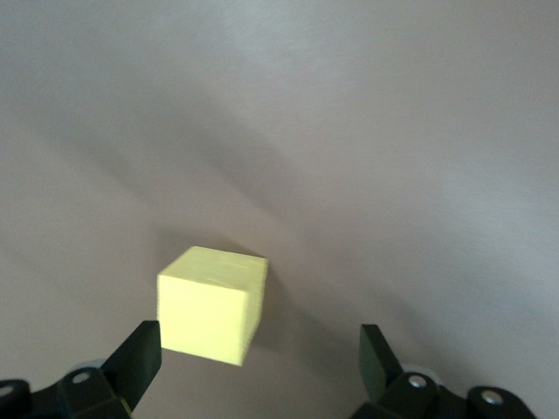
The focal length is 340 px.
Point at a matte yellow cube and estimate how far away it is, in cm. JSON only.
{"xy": [210, 290], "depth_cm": 22.8}
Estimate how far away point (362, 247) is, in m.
0.266
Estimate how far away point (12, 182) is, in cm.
30.1
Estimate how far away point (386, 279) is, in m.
0.270
